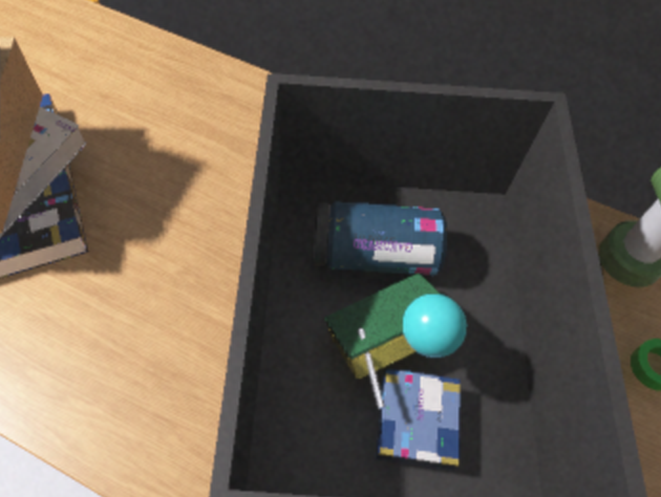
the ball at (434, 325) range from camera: 546 mm
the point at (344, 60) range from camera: 1050 mm
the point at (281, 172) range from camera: 747 mm
